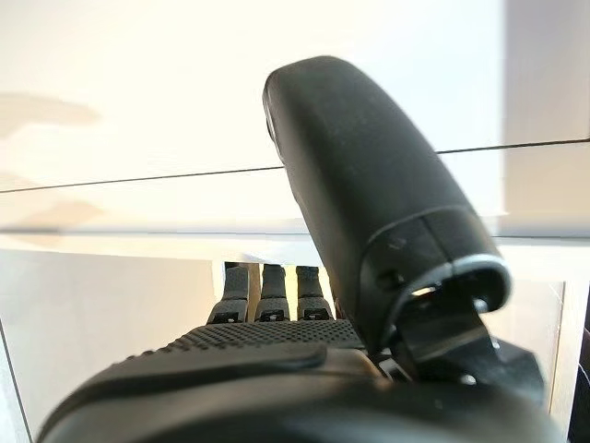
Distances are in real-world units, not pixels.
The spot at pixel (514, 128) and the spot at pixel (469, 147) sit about 2 cm from each other.
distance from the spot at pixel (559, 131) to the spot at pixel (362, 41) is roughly 12 cm
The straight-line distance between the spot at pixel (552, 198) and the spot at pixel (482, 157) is 4 cm.
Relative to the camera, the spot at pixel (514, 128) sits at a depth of 15 cm.
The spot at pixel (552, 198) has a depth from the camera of 15 cm.
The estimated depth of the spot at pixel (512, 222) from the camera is 16 cm.
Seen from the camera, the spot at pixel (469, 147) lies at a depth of 16 cm.
